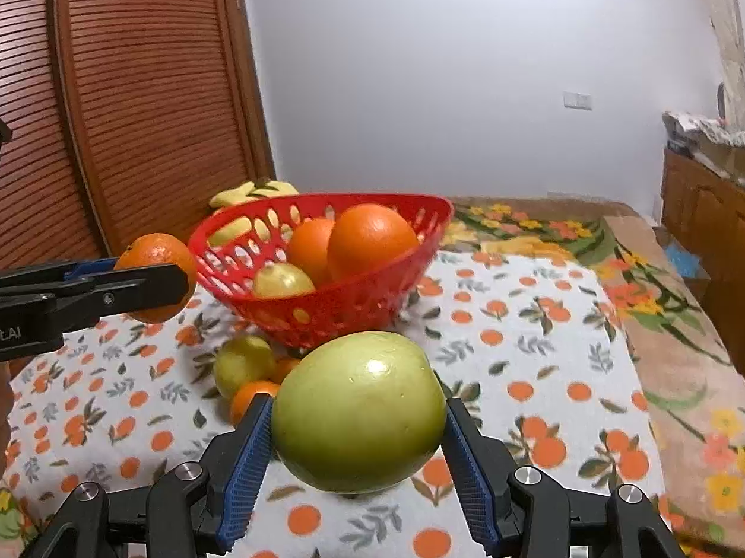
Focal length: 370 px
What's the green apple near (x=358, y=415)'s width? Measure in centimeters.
Roughly 5.2 centimeters.
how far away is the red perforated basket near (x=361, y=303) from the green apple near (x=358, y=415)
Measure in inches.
Roughly 6.6 inches.
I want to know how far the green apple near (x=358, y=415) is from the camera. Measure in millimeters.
Roughly 93 millimeters.
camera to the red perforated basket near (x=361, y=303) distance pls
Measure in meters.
Roughly 0.257 meters.
